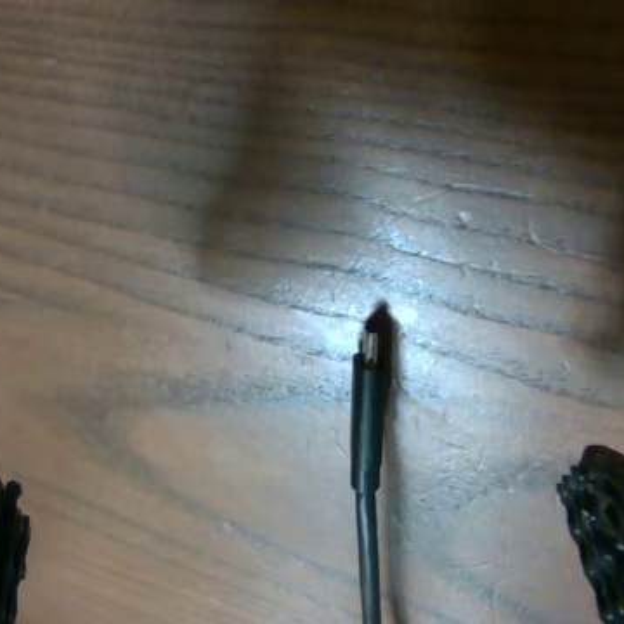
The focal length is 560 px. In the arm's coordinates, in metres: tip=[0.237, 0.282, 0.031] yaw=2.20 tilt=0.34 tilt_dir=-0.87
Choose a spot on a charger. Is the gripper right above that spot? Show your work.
Charger: pixel (368, 425)
Going straight down, the gripper lands at: (332, 390)
Gap right in the image ≈ 0.009 m
Gap up in the image ≈ -0.004 m
Image right, in the arm's axes = (cos(yaw), sin(yaw)) = (cos(2.20), sin(2.20)) = (-0.589, 0.808)
Image up, in the arm's axes = (-sin(yaw), cos(yaw)) = (-0.808, -0.589)
Move = gap right × image right + gap up × image up = 0.009 × (-0.589, 0.808) + (-0.004) × (-0.808, -0.589) = (-0.002, 0.010) m
Goal = tip + move = (0.237, 0.282) + (-0.002, 0.010) = (0.235, 0.292) m
Length of the move = √((-0.002)² + 0.010²) = 0.010 m
Lined up (within 0.02 m)? 0.010 < 0.02, so yes
